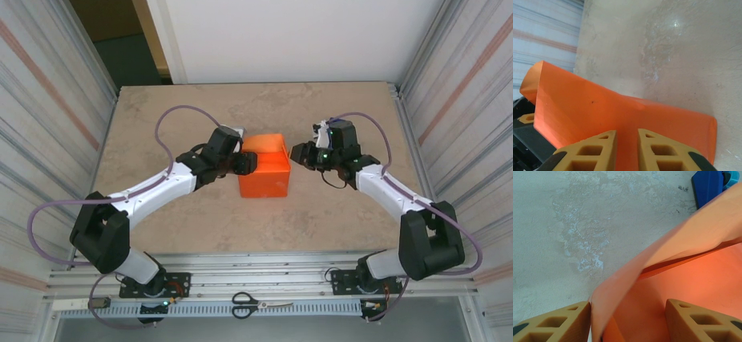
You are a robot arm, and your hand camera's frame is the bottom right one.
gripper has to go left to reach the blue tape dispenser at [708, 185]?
no

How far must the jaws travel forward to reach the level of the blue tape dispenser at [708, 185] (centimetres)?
27.8cm

